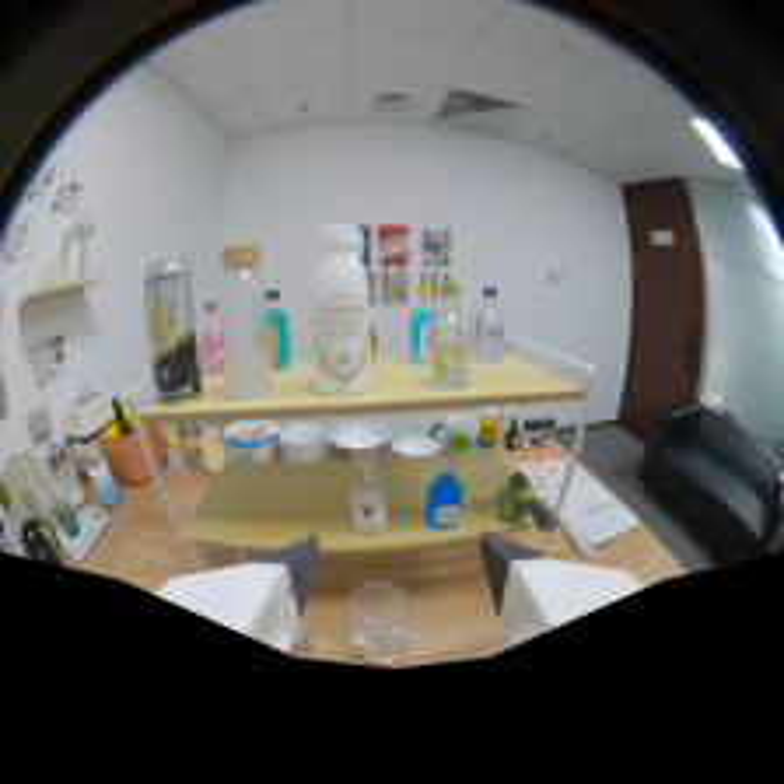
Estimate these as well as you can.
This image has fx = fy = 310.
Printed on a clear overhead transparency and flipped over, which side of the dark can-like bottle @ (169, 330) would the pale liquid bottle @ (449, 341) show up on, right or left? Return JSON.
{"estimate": "left"}
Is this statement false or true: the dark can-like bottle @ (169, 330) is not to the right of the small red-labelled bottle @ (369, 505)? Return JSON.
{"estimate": "true"}
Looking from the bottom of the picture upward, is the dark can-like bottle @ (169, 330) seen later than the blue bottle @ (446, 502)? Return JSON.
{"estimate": "yes"}
